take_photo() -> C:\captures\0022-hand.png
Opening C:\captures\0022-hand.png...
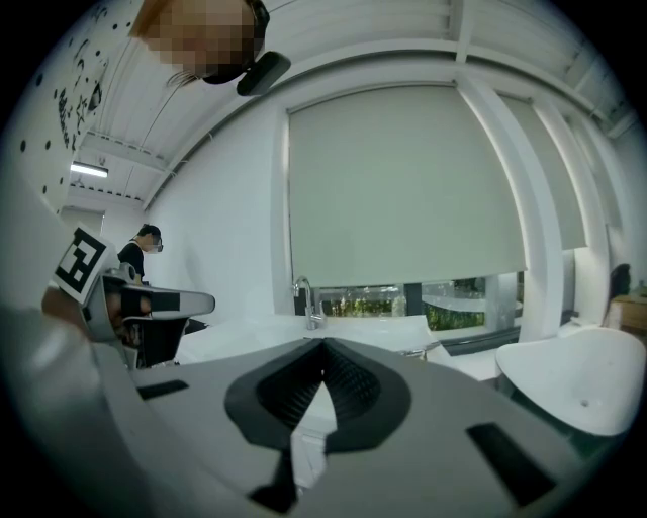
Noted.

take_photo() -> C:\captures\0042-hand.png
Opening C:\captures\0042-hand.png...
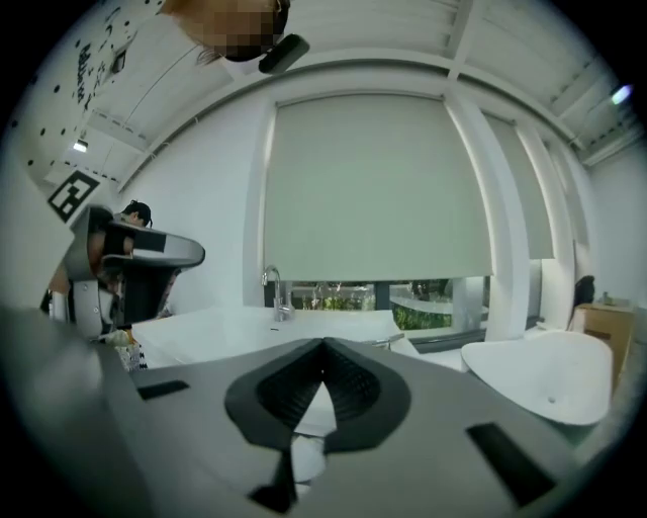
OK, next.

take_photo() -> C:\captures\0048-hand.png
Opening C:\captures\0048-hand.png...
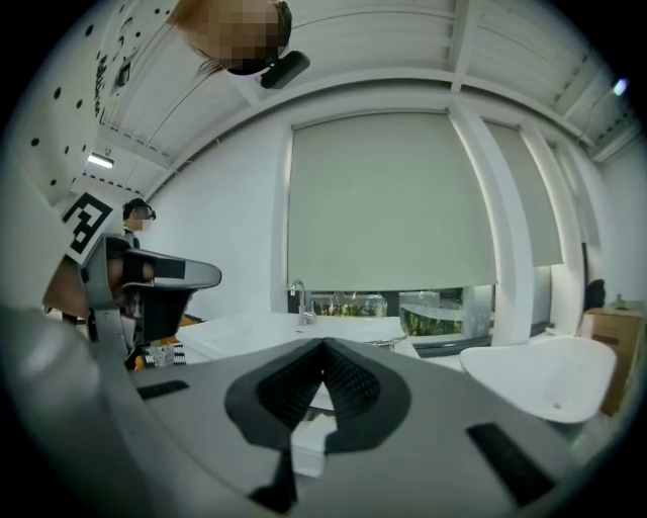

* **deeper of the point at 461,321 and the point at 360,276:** The point at 461,321.
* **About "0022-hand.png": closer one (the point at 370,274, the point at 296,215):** The point at 370,274.
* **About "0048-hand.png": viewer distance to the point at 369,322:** 75.3 centimeters.
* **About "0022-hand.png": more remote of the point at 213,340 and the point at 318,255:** The point at 318,255.
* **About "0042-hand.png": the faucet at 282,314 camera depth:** 66.4 centimeters.
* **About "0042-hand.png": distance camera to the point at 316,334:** 57.9 centimeters.
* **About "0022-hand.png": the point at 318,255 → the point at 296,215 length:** 32.3 centimeters.
